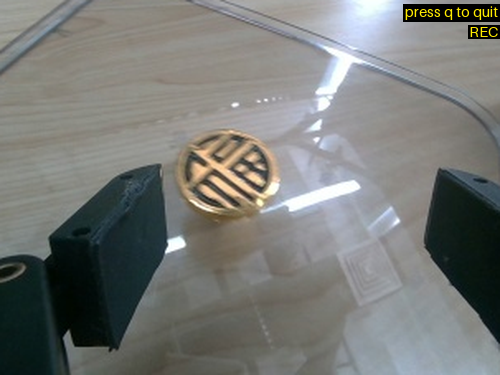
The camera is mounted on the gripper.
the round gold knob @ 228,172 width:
1.3 inches
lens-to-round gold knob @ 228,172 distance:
4.6 inches
